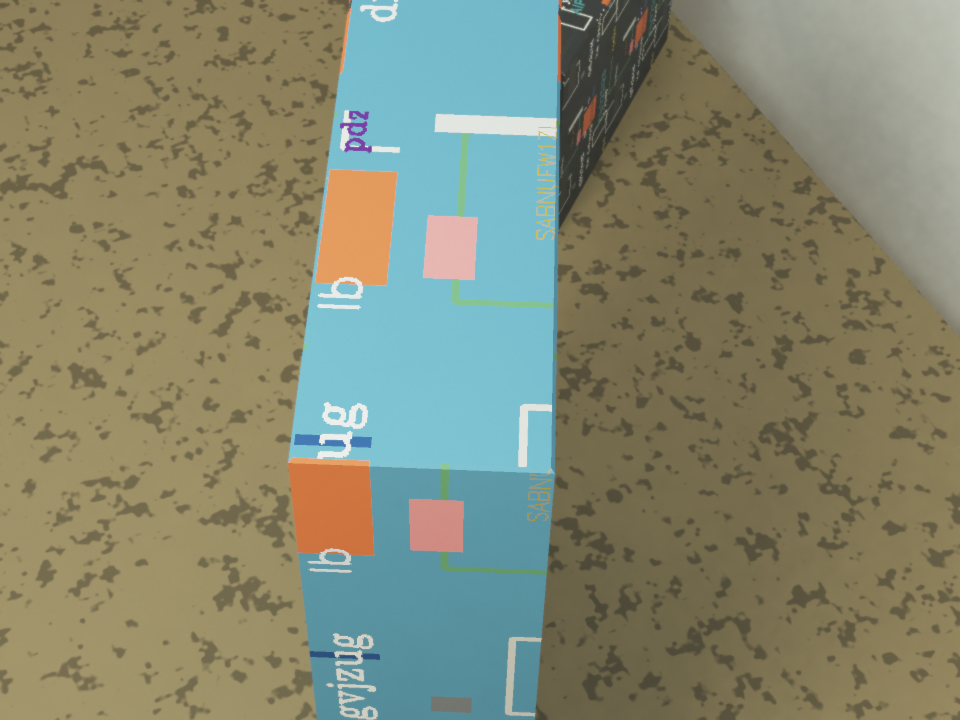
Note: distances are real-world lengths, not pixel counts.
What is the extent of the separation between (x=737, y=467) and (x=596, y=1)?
0.698 ft

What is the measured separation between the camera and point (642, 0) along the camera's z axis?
0.840 m

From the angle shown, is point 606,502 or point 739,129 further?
point 739,129

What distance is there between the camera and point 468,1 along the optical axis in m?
0.444

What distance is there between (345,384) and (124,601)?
365mm

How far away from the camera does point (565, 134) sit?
0.785 meters

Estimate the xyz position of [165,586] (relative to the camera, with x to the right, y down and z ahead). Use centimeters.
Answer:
(-12.5, 9.0, 70.6)

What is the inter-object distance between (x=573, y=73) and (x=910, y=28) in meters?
0.171

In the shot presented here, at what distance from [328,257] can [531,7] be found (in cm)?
9.7

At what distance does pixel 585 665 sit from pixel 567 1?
0.953ft

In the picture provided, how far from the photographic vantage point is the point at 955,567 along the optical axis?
718 mm

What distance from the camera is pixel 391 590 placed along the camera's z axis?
1.274 ft

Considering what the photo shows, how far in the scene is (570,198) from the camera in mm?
834

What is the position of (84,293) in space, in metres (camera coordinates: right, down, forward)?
(-0.178, -0.030, 0.804)

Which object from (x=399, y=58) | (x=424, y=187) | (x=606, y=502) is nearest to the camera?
(x=424, y=187)

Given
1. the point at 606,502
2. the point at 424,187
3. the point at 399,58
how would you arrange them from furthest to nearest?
the point at 606,502, the point at 399,58, the point at 424,187

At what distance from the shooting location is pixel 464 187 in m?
0.402

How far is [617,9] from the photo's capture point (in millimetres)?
800

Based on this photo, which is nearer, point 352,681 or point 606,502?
point 352,681

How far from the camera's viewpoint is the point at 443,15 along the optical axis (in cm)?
44.1

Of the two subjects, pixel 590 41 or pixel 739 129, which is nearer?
pixel 590 41

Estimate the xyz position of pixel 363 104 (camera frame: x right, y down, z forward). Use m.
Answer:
(-0.027, -0.060, 0.419)

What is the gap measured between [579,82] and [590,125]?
0.156 feet
